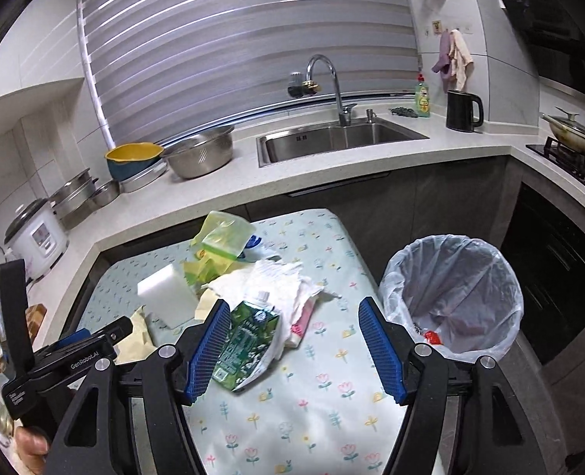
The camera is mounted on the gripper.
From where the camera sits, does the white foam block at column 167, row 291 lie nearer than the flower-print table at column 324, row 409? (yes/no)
no
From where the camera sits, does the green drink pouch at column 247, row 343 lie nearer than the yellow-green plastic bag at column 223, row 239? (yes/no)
yes
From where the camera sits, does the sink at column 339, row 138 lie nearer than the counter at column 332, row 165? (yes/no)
no
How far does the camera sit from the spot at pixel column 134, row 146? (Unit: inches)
about 36 in
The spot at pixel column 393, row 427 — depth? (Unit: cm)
about 18 cm
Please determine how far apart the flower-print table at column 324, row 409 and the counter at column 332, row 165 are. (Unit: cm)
about 52 cm
